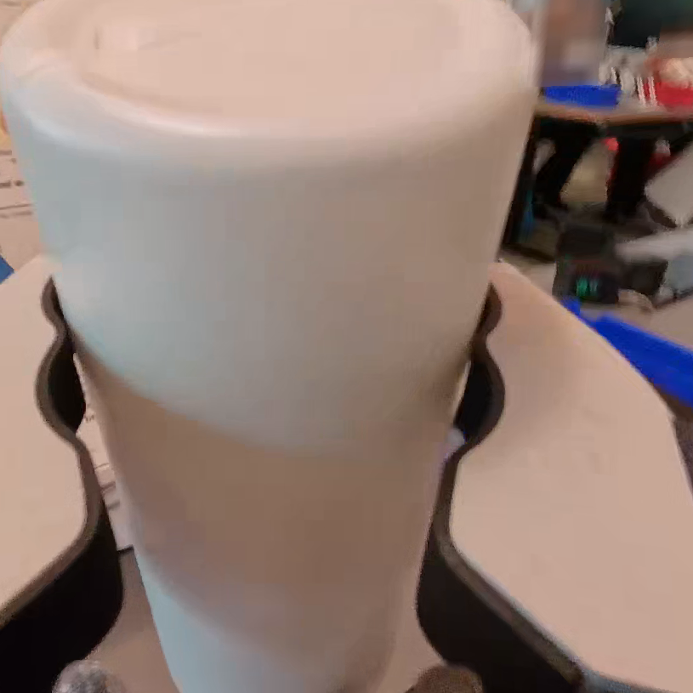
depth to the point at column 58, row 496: 2.9 inches
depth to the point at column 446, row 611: 3.0 inches
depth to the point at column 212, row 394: 3.6 inches
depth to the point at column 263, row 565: 4.7 inches
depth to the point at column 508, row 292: 4.5 inches
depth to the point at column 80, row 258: 3.3 inches
